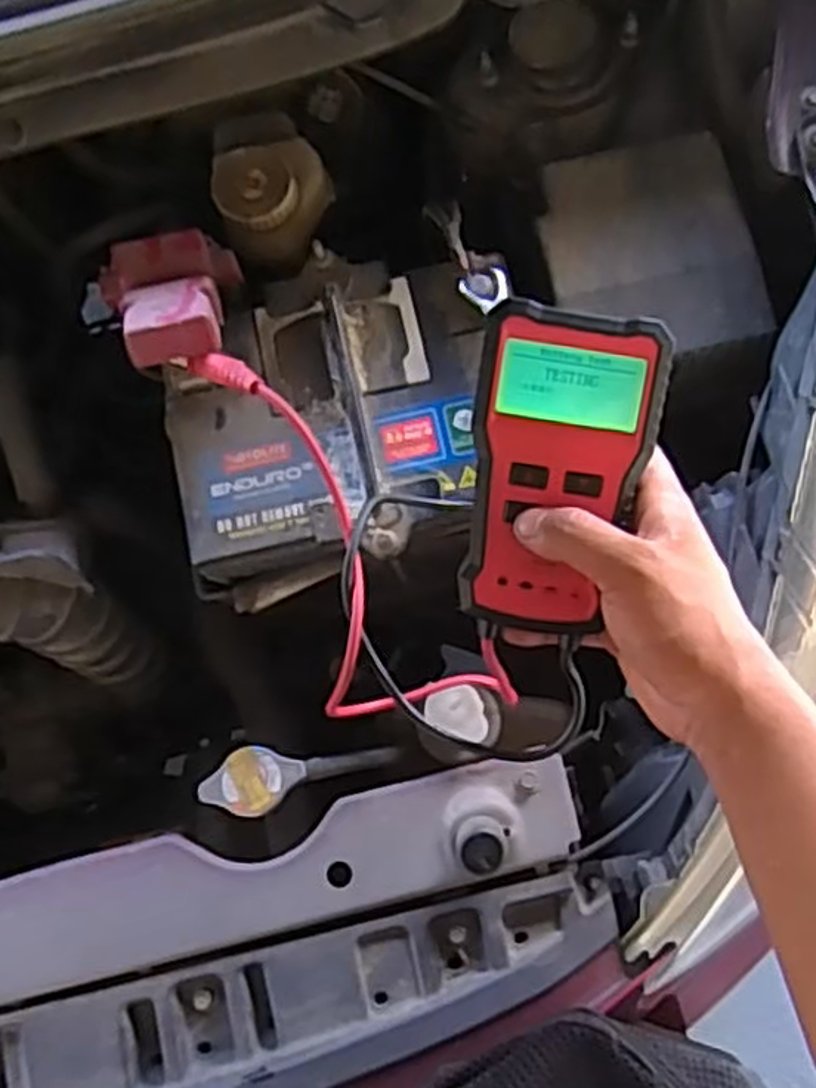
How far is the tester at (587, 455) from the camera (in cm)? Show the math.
Edges: (583, 313), (530, 632)
True span ≈ 14.6 cm
Span in the image = √((583 − 530)² + (632 − 313)²) = 323 px
Focal length ≈ 970 px
Depth = focal length × true span / span in the image = 970 × 14.6 / 323 = 43.8 cm
